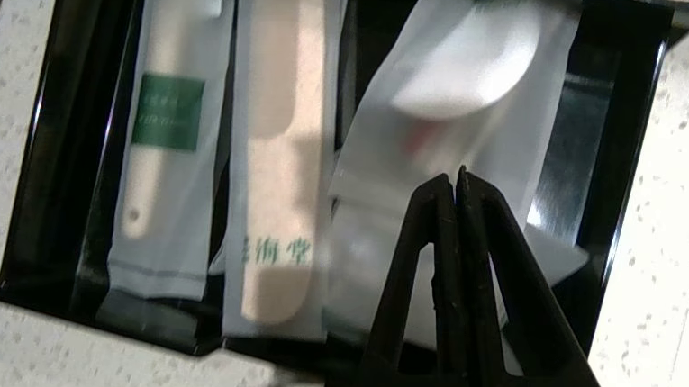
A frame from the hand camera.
Find the distance between the green label at [168, 112] and the white disc at [461, 72]. (Unit: mm)
Answer:
Roughly 115 mm.
The white disc at [461, 72] or the tray at [63, 163], farther from camera?
Answer:
The tray.
How much distance separates the camera from the green label at [168, 112] in mm?
Answer:
Roughly 235 mm.
How far away from the viewer does point [368, 155] sit in mm?
Answer:
Roughly 200 mm.
depth of point [322, 69]
(Unit: mm)
Answer:
Roughly 215 mm.
